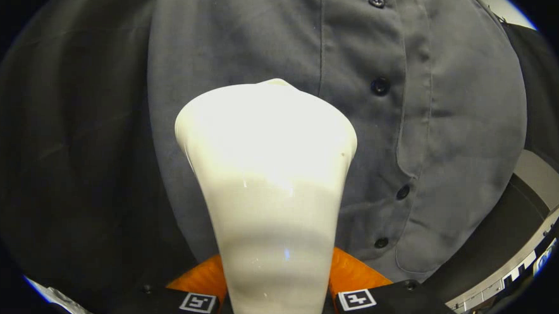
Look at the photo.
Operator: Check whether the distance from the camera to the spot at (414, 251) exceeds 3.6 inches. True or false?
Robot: true
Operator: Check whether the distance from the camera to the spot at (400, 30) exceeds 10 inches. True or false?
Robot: false
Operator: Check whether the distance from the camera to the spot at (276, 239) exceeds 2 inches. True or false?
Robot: true
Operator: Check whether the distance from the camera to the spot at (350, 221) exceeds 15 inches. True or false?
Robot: false
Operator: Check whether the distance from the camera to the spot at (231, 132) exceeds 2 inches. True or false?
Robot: true
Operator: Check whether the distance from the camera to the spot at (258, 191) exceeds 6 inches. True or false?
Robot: false
